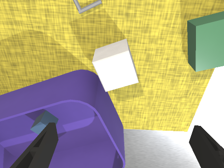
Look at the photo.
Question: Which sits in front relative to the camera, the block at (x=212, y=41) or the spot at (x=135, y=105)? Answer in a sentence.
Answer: For the block at (x=212, y=41) versus the spot at (x=135, y=105), closer to the camera is the block at (x=212, y=41).

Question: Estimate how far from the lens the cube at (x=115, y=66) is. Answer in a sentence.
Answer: The distance between the lens and the cube at (x=115, y=66) is 0.207 metres.

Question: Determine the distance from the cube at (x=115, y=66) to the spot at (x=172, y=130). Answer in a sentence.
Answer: The vector from the cube at (x=115, y=66) to the spot at (x=172, y=130) has a length of 0.206 metres.

